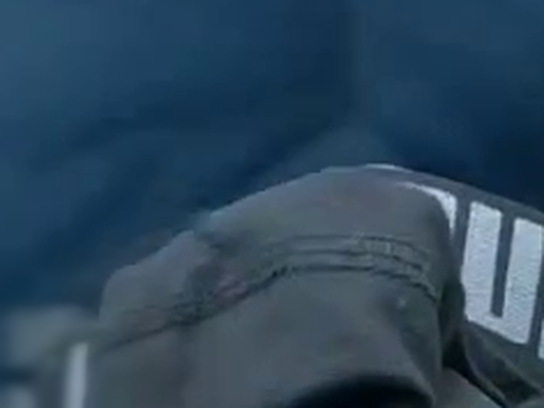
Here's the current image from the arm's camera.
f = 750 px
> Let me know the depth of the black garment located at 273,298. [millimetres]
roughly 105 mm
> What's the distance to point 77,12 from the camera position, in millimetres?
roughly 270 mm
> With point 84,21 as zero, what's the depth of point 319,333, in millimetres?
roughly -179 mm
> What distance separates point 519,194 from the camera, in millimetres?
roughly 330 mm
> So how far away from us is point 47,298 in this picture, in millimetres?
roughly 345 mm
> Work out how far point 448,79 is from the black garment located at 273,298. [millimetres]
roughly 246 mm
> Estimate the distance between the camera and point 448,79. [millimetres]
roughly 329 mm
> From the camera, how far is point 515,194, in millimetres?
roughly 334 mm
